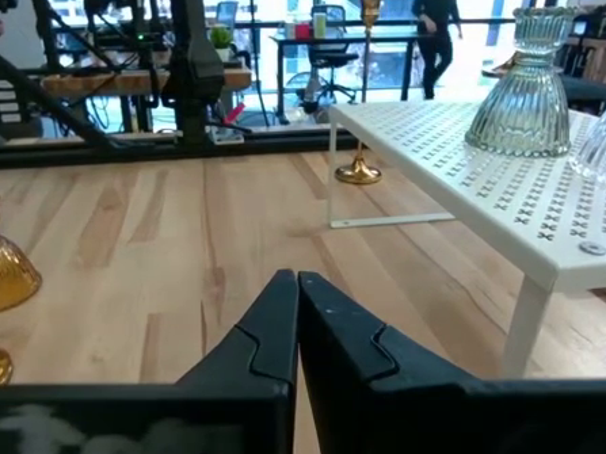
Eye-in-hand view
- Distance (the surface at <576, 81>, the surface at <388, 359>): 421.9cm.
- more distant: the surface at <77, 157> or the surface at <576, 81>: The surface at <576, 81>.
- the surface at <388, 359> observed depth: 6.6cm.
